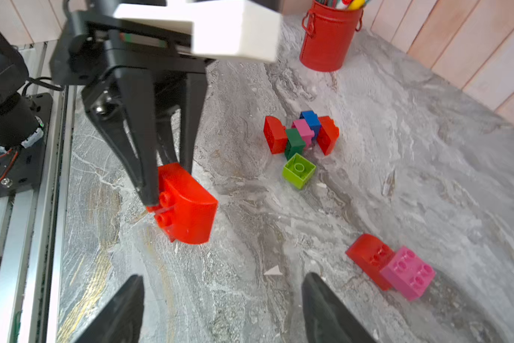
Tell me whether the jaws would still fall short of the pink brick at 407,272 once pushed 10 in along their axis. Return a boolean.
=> False
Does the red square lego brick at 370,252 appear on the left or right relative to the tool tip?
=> Right, that's it.
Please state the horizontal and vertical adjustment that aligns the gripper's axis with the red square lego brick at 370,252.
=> You'd move 15.4 cm right and 12.8 cm down.
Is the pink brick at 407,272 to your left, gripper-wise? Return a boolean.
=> False
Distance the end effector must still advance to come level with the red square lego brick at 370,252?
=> Around 13.1 cm forward.
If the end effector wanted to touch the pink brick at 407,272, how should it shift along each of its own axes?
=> You'd move 17.2 cm right, 11.9 cm down and 10.1 cm forward.
